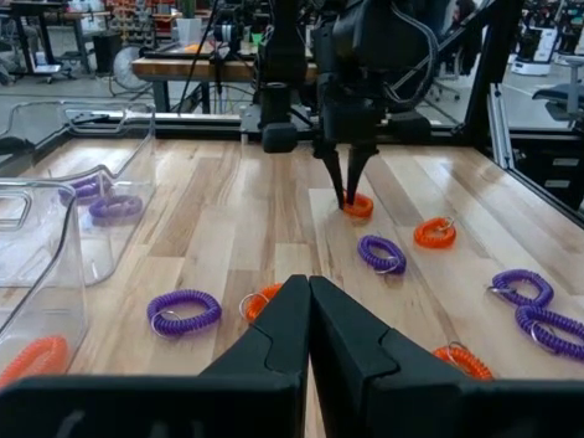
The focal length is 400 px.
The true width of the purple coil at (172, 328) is 5.1 cm.
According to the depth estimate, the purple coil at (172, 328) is 29.4 cm from the camera.
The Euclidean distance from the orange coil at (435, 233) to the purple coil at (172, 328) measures 28.9 cm.
